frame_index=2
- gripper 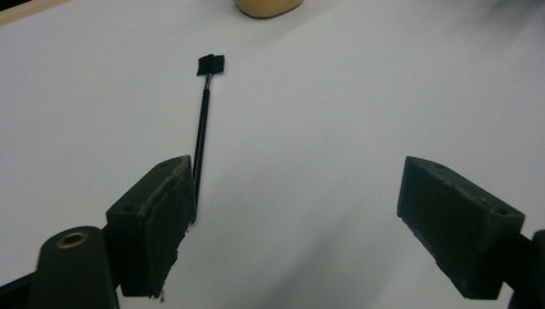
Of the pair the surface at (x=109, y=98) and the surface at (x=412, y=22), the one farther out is the surface at (x=412, y=22).
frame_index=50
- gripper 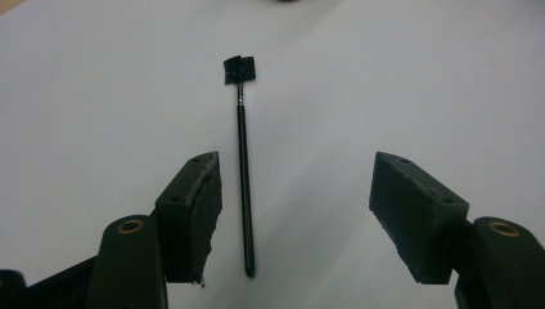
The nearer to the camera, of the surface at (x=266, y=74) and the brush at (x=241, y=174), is the brush at (x=241, y=174).
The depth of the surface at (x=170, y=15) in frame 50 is 25.9 centimetres.
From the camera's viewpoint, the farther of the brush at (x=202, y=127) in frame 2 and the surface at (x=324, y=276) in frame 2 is the brush at (x=202, y=127) in frame 2.
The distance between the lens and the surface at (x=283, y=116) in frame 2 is 22.0 centimetres.
